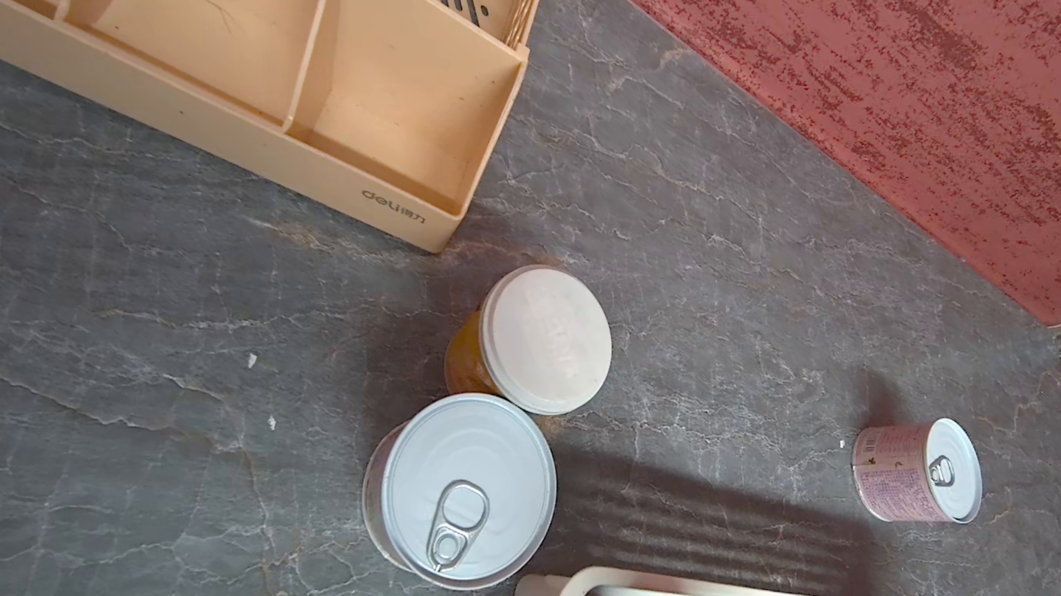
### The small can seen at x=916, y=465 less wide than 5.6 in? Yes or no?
yes

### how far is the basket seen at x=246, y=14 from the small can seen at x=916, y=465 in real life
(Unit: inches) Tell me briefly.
Close to 19.5 in.

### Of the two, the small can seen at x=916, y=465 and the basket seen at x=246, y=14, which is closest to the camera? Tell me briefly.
It's the basket.

